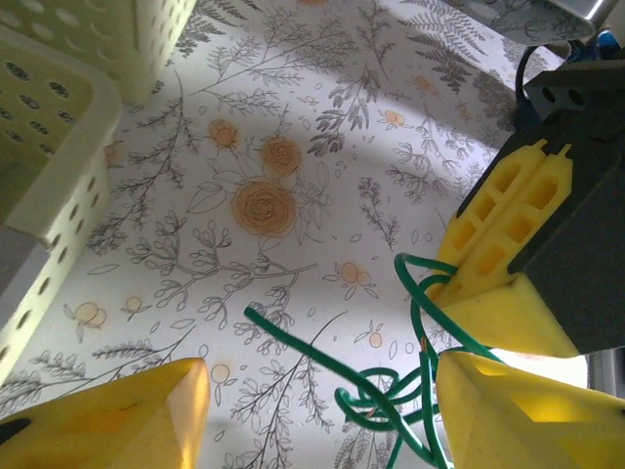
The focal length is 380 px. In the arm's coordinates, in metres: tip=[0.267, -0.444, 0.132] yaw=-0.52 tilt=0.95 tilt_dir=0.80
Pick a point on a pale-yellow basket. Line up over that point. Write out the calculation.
Pale-yellow basket: at (59, 195)
Going straight down, the gripper lands at: (250, 399)
Error right in the picture ≈ -0.076 m
Error up in the picture ≈ 0.052 m
Picture right, in the arm's axes = (cos(yaw), sin(yaw)) = (cos(-0.52), sin(-0.52)) = (0.868, -0.497)
Picture up, in the arm's axes = (-sin(yaw), cos(yaw)) = (0.497, 0.868)
Move = error right × picture right + error up × picture up = -0.076 × (0.868, -0.497) + 0.052 × (0.497, 0.868) = (-0.040, 0.083) m
New position = tip + move = (0.267, -0.444) + (-0.040, 0.083) = (0.227, -0.361) m
Distance to move = √((-0.040)² + 0.083²) = 0.092 m
Lined up already (within 0.02 m)? 0.092 ≥ 0.02, so no
